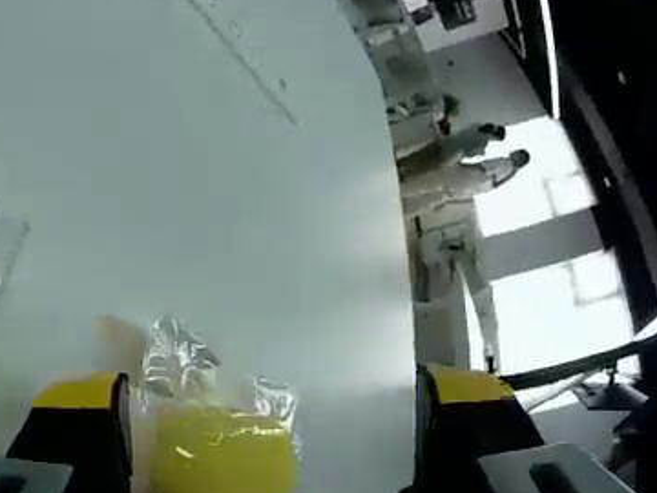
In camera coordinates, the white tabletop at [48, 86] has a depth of fourteen centimetres.
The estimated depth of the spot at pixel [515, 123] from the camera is five hundred eleven centimetres.
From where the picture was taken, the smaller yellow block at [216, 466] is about fifteen centimetres away.
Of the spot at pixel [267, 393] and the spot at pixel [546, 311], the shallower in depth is the spot at pixel [267, 393].
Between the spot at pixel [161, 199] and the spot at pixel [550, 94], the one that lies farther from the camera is the spot at pixel [550, 94].
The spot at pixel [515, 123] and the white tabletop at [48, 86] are six hundred four centimetres apart.
